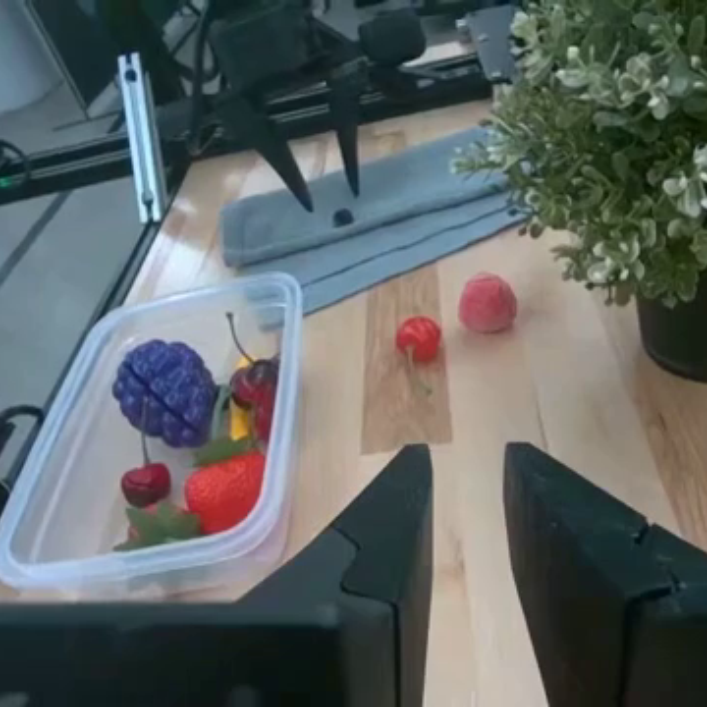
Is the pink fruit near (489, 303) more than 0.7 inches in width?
yes
